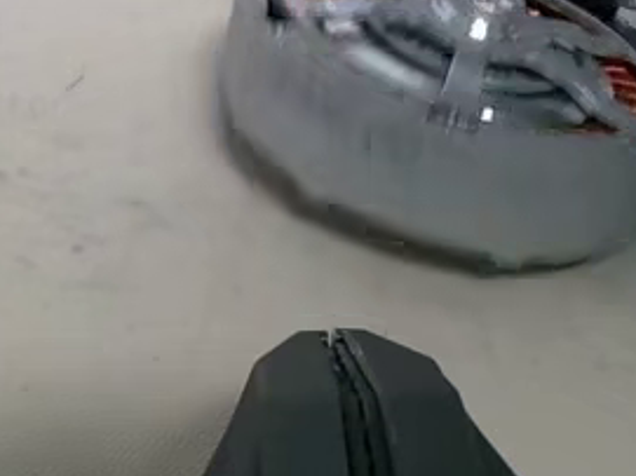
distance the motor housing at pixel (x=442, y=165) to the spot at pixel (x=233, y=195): 3.8 centimeters
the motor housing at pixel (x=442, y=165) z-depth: 15.2 centimeters
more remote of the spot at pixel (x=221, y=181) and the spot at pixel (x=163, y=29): the spot at pixel (x=163, y=29)
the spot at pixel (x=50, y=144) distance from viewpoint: 16.5 centimeters
